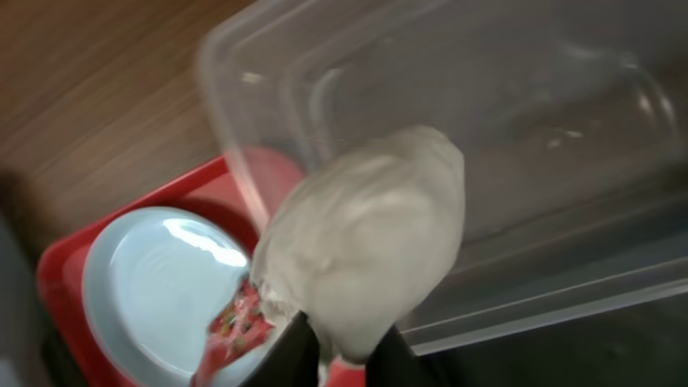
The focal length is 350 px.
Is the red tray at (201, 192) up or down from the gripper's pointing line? down
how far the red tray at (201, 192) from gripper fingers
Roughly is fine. ~9 inches
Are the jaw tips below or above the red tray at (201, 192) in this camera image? below
